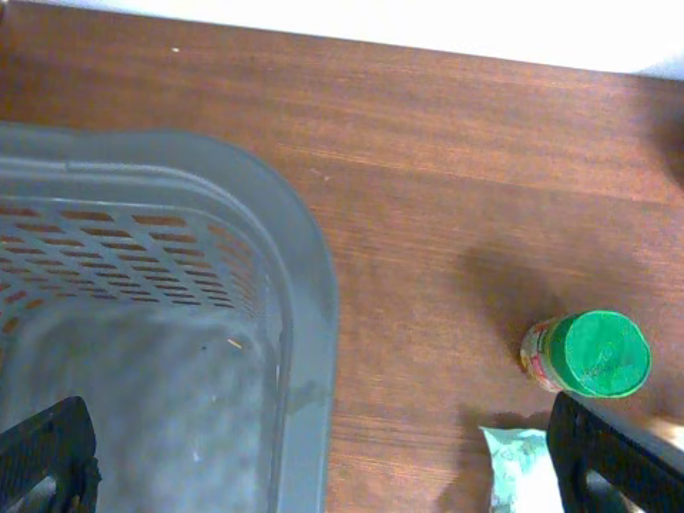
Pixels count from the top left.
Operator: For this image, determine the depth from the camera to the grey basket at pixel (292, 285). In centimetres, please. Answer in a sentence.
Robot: The estimated depth of the grey basket at pixel (292, 285) from the camera is 17 cm.
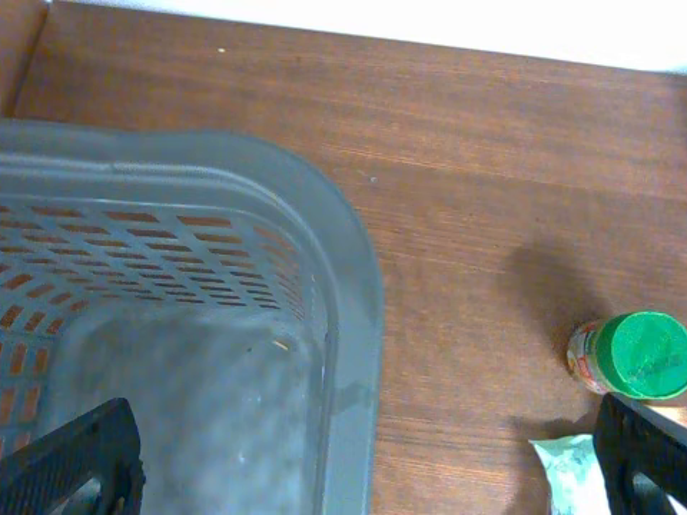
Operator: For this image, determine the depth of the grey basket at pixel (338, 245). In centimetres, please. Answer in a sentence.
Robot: The estimated depth of the grey basket at pixel (338, 245) from the camera is 17 cm.
